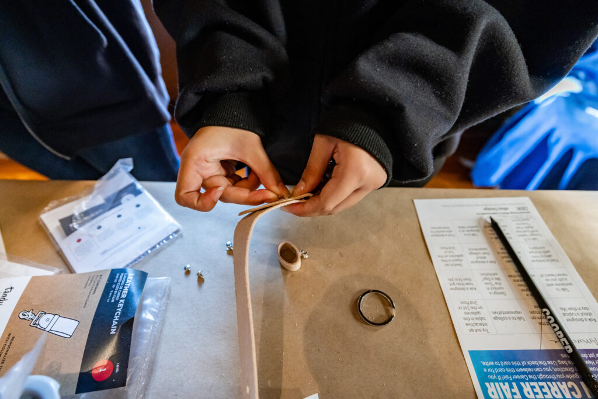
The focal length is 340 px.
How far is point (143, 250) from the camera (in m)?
0.288
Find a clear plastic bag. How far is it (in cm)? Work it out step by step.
Position in the image: (108, 224)
Opposite edges: (48, 234), (167, 213)
Span in the image = sqrt((167 - 48)**2 + (234 - 213)**2) = 121 px
True span ~ 10.8 cm
Distance = focal length * true span / span in the image = 340 * 10.8 / 121 = 30.3 cm
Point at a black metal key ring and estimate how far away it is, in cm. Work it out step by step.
Position in the image: (383, 296)
Opposite edges: (359, 295), (393, 318)
Span in the image = sqrt((393 - 359)**2 + (318 - 295)**2) = 41 px
True span ~ 3.2 cm
Distance = focal length * true span / span in the image = 340 * 3.2 / 41 = 26.5 cm
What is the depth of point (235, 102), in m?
0.262
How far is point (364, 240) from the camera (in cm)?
29.5
